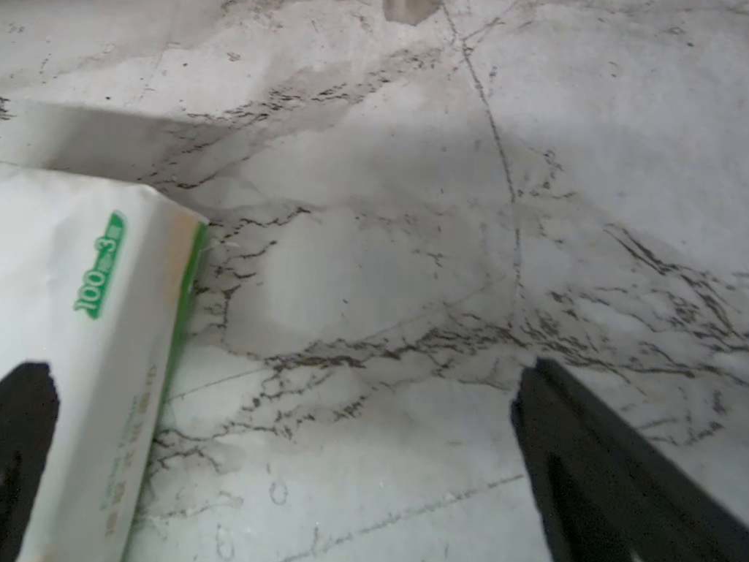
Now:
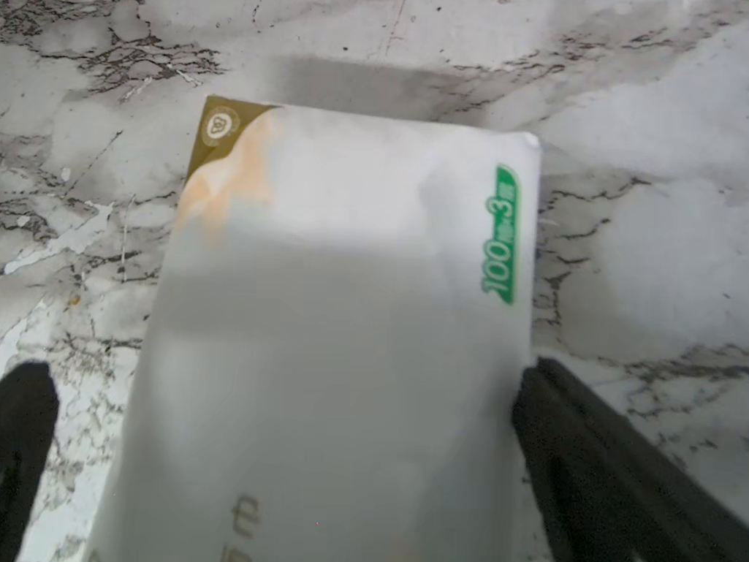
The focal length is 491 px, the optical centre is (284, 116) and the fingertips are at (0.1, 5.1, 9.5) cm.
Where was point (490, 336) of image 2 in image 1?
[71, 343]
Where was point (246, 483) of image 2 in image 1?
out of view
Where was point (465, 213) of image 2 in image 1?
[79, 249]
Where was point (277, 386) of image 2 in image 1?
out of view
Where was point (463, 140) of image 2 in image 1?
[99, 191]
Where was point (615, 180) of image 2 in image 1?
[286, 209]
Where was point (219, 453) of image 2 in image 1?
out of view
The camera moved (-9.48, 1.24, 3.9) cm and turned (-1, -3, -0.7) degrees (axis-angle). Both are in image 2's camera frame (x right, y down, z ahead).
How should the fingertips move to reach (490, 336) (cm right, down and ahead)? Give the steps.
In image 1: (71, 343)
Lens distortion: small
Corrected for the turn = (71, 343) rotated by (1, 3, 0.7) degrees = (100, 326)
Shift in x = 100 - 490 = -390 px
Pixels from centre = 100 - 284 = -184 px
Depth = (focal length × move right - pixels from centre × move ahead) / shift = (491 × (-9.48) - (-184) × 3.9) / (-390) = (-4654.68 - (-717.6)) / (-390) = -3937.08 / (-390) = 10.1 cm
Right of the camera ≈ 4.2 cm
Down from the camera ≈ 4.2 cm
Offset = (right, down, depth) - fingertips = (4.2, 4.2, 10.1) - (0.1, 5.1, 9.5) = (4.1, -0.9, 0.6) cm
Between the fingers? maybe
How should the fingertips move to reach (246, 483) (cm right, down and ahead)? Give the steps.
In image 1: out of view, so can't triangulate
Estimated depth ≈ 9.7 cm
Right of the camera ≈ -0.8 cm
Down from the camera ≈ 6.8 cm
Offset = (right, down, depth) - fingertips = (-0.8, 6.8, 9.7) - (0.1, 5.1, 9.5) = (-0.9, 1.7, 0.2) cm
Between the fingers? maybe
